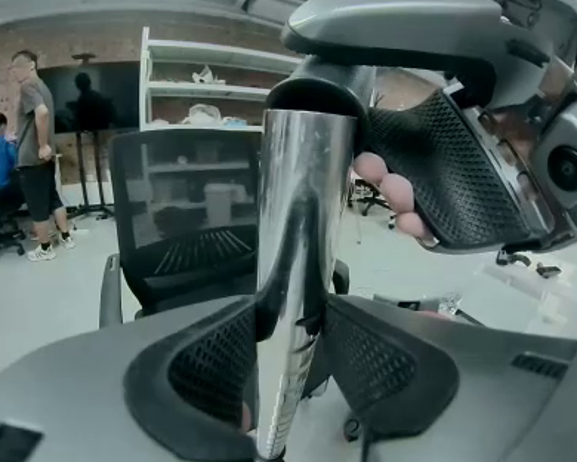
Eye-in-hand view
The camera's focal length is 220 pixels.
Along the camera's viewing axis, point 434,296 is 1.49 metres out.
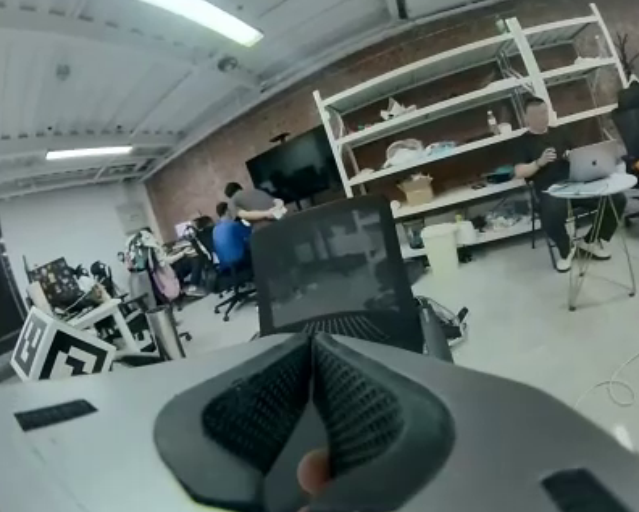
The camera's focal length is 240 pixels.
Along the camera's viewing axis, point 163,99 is 2.55 metres out.
